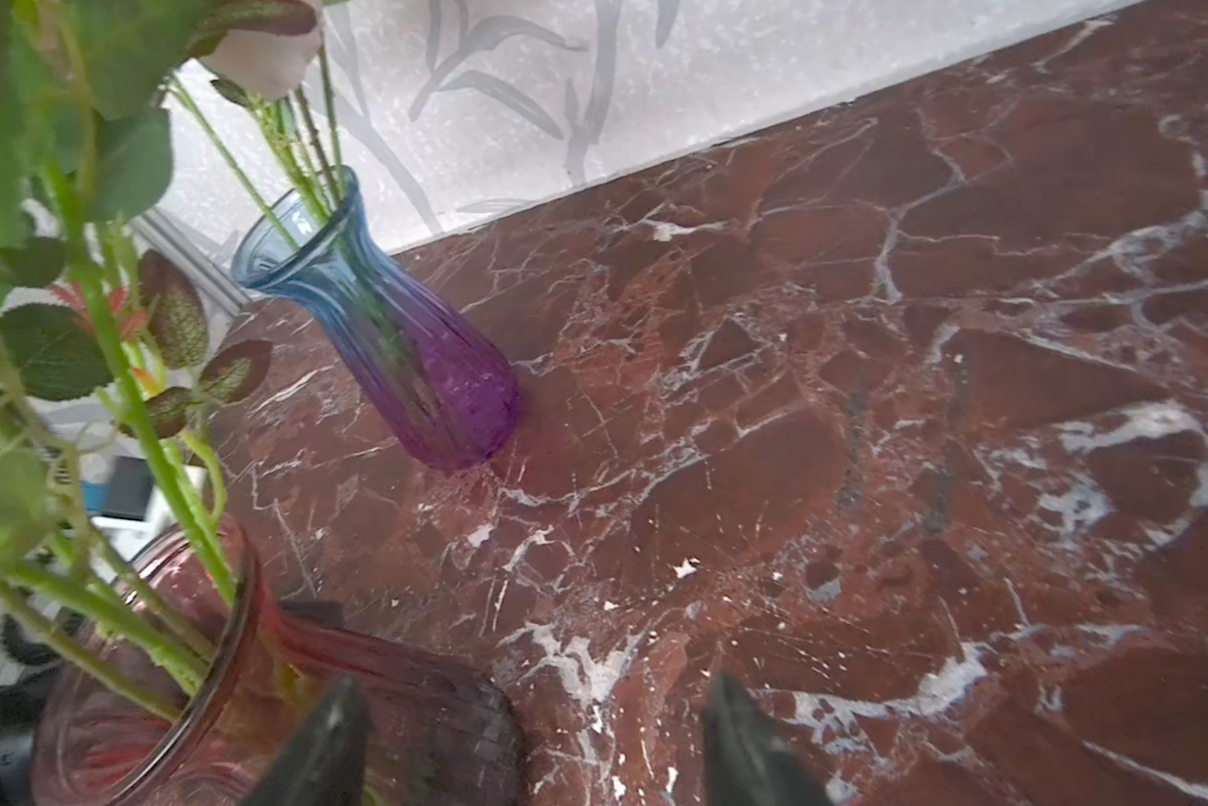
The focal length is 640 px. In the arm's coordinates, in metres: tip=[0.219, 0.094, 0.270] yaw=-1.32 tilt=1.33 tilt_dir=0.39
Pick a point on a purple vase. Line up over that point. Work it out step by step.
Purple vase: pixel (437, 378)
Where the gripper would land: below the image
Offset right in the image: about -0.170 m
Offset up in the image: about 0.293 m
Image right, in the arm's axes = (cos(yaw), sin(yaw)) = (cos(-1.32), sin(-1.32)) = (0.248, -0.969)
Image up, in the arm's axes = (-sin(yaw), cos(yaw)) = (0.969, 0.248)
Move = offset right * image right + offset up * image up = -0.170 * (0.248, -0.969) + 0.293 * (0.969, 0.248) = (0.242, 0.237) m
Target = tip + move = (0.219, 0.094) + (0.242, 0.237) = (0.461, 0.331) m
Length of the move = sqrt(0.242^2 + 0.237^2) = 0.339 m
Lined up already (within 0.02 m)? 0.339 >= 0.02, so no
